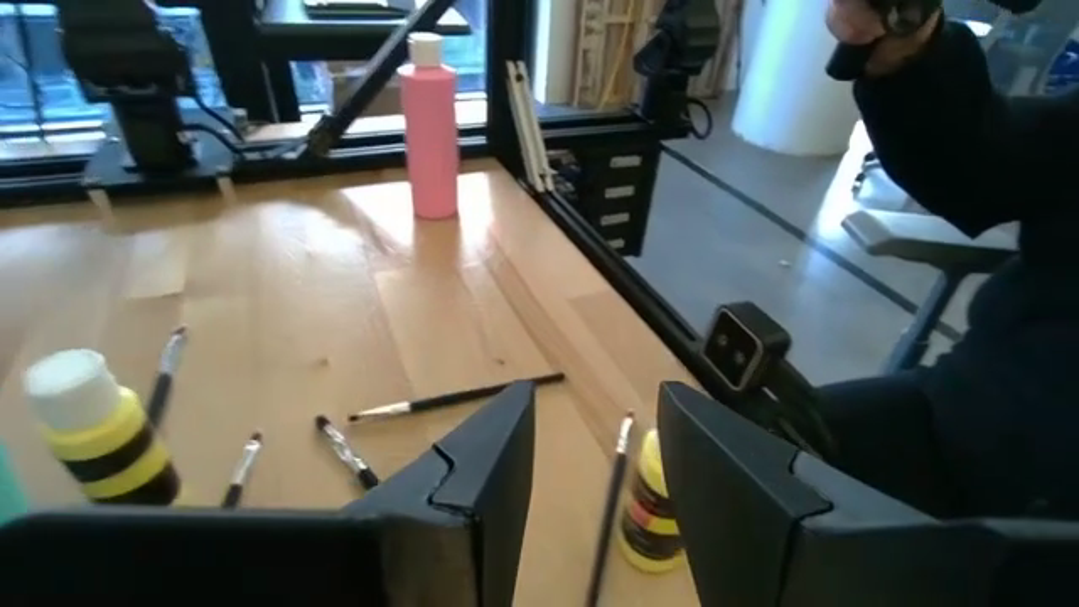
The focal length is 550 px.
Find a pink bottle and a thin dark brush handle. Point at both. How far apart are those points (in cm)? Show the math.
Pink bottle: pixel (429, 78), depth ≈ 46.4 cm
Thin dark brush handle: pixel (619, 462), depth ≈ 32.1 cm
Difference in the image plane ≈ 32.1 cm
Depth difference = 46.4 − 32.1 = 14.3 cm
Total distance = √(difference in the image plane² + depth difference²) = √(32.1² + 14.3²) = 35.1 cm
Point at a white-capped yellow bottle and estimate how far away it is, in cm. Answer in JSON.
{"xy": [98, 432], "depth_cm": 22.6}
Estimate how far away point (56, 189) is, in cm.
51.0
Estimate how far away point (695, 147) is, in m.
3.205
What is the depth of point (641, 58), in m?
0.731
